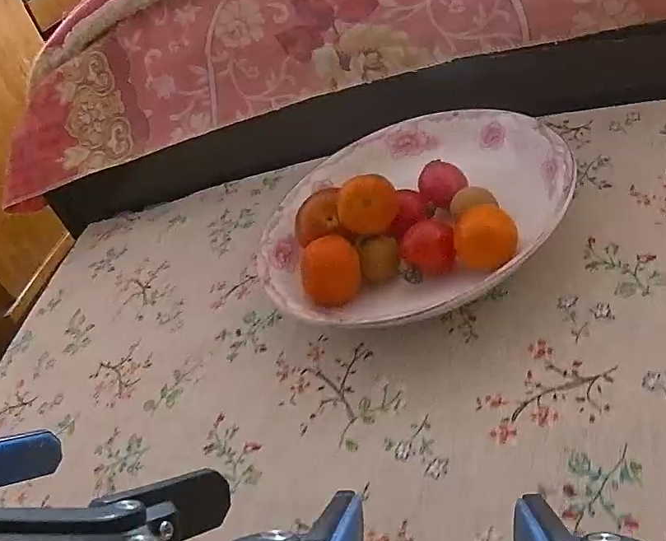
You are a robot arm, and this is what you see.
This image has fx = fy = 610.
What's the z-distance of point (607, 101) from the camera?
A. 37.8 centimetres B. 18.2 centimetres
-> A. 37.8 centimetres
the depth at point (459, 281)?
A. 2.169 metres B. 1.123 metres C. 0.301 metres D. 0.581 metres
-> C. 0.301 metres
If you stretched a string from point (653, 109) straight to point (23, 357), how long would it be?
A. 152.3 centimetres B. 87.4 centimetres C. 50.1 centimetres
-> C. 50.1 centimetres
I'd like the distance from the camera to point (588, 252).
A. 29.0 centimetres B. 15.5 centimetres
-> A. 29.0 centimetres
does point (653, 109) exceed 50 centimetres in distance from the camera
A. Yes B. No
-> B. No
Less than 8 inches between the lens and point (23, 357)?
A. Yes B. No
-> B. No
